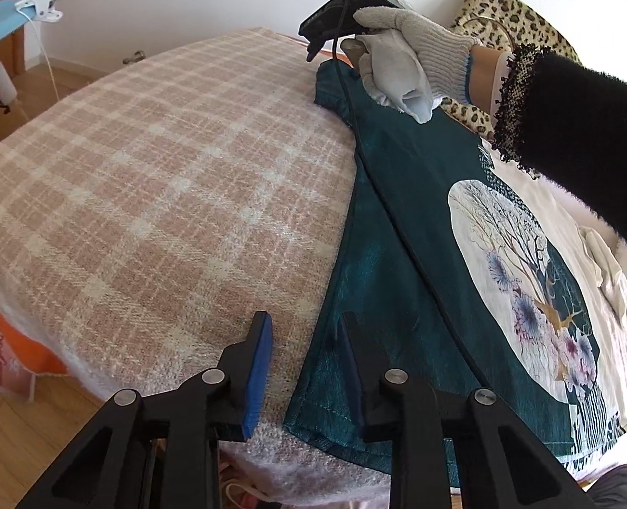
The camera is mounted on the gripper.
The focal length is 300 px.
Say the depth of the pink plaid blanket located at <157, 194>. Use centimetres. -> 15.0 cm
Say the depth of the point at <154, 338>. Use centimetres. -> 10.7 cm
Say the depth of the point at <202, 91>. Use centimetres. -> 23.7 cm
